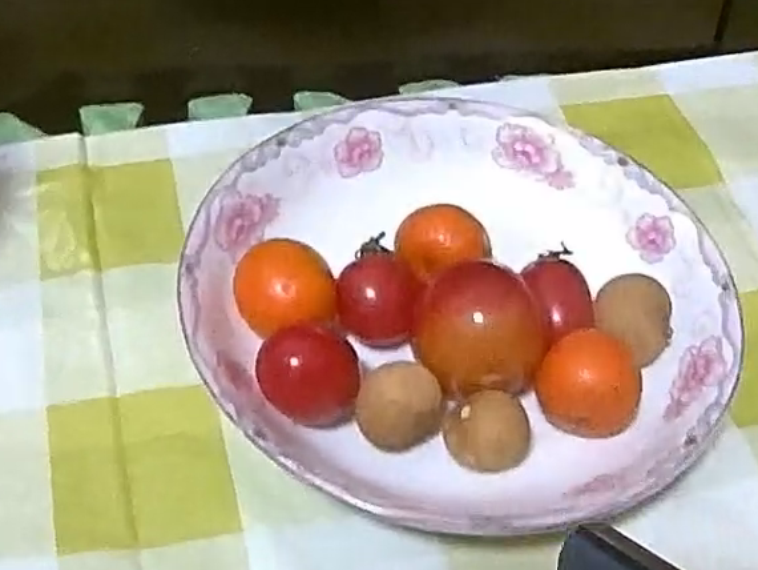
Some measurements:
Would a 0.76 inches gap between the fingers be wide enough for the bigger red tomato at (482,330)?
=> no
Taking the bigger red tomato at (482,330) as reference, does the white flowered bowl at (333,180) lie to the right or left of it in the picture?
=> left
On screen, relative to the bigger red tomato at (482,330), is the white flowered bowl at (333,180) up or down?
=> up
